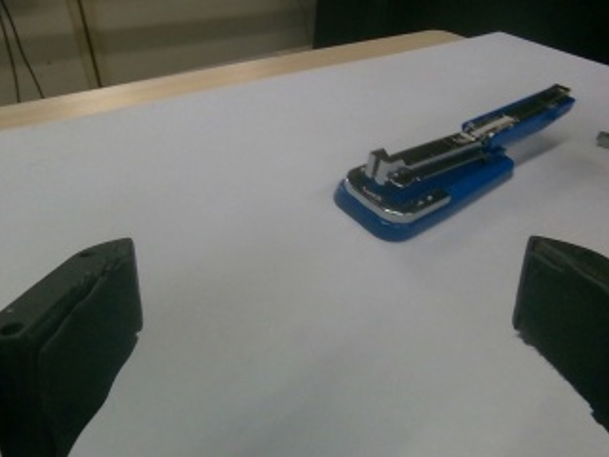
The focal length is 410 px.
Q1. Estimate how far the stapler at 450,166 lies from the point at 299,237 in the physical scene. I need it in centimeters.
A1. 10.5 cm

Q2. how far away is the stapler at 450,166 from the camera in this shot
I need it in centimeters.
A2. 25.9 cm

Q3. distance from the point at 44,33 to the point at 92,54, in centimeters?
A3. 14.0 cm

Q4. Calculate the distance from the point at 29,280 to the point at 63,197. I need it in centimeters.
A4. 6.8 cm

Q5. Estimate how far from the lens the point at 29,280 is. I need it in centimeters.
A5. 19.2 cm

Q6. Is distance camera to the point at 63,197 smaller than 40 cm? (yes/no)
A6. yes

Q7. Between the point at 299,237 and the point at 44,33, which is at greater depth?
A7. the point at 44,33

